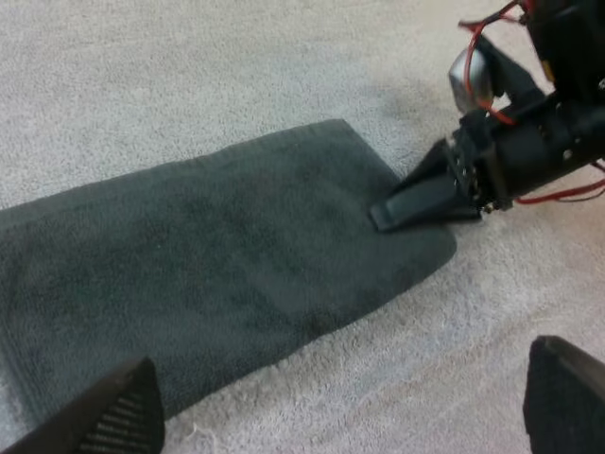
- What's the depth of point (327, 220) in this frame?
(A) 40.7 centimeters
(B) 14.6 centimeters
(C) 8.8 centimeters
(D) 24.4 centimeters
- (A) 40.7 centimeters
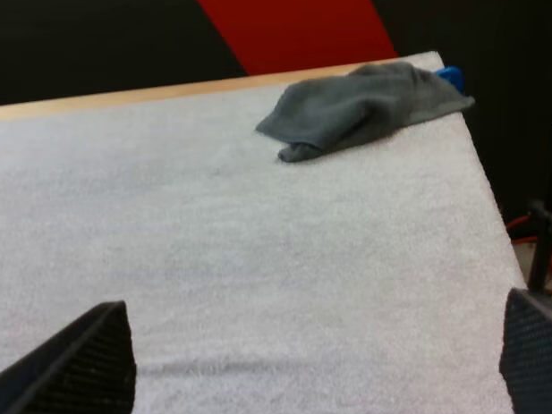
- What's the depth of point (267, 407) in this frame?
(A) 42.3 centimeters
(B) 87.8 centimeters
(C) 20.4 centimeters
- (A) 42.3 centimeters
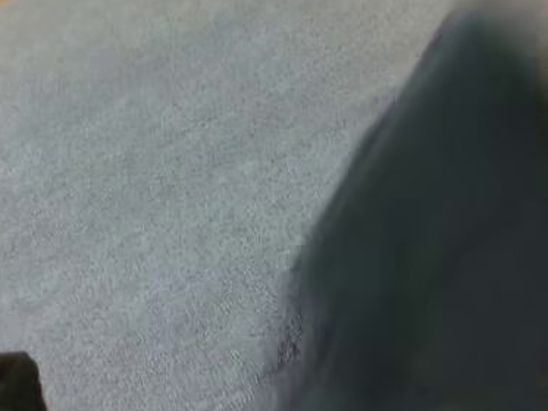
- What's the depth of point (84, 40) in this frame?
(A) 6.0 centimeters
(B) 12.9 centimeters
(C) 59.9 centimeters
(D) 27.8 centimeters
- (C) 59.9 centimeters
